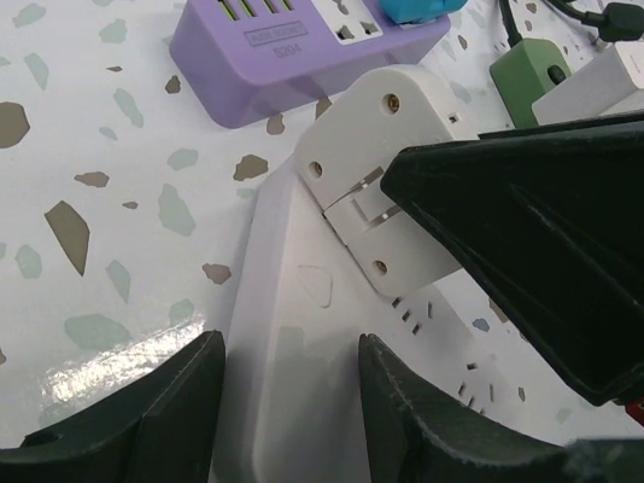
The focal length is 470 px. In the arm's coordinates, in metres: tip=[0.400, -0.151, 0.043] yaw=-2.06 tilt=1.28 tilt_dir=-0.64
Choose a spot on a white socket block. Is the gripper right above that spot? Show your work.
White socket block: pixel (634, 74)
Spot straight below the gripper: (290, 342)
Gap right in the picture ≈ 0.169 m
Gap up in the picture ≈ 0.147 m
Picture right, in the arm's axes = (cos(yaw), sin(yaw)) = (cos(-2.06), sin(-2.06)) = (-0.470, -0.883)
Picture up, in the arm's axes = (-sin(yaw), cos(yaw)) = (0.883, -0.470)
Move = gap right × picture right + gap up × picture up = 0.169 × (-0.470, -0.883) + 0.147 × (0.883, -0.470) = (0.050, -0.218) m
Goal = tip + move = (0.400, -0.151) + (0.050, -0.218) = (0.450, -0.369) m
Distance to move = √(0.050² + (-0.218)²) = 0.224 m
Lined up (within 0.02 m)? 0.224 ≥ 0.02, so no
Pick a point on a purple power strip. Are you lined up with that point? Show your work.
Purple power strip: pixel (253, 46)
Spot straight below the gripper: (290, 342)
Gap right in the picture ≈ -0.018 m
Gap up in the picture ≈ 0.119 m
Picture right, in the arm's axes = (cos(yaw), sin(yaw)) = (cos(-2.06), sin(-2.06)) = (-0.470, -0.883)
Picture up, in the arm's axes = (-sin(yaw), cos(yaw)) = (0.883, -0.470)
Move = gap right × picture right + gap up × picture up = -0.018 × (-0.470, -0.883) + 0.119 × (0.883, -0.470) = (0.114, -0.040) m
Goal = tip + move = (0.400, -0.151) + (0.114, -0.040) = (0.514, -0.191) m
Distance to move = √(0.114² + (-0.040)²) = 0.121 m
Lined up (within 0.02 m)? 0.121 ≥ 0.02, so no
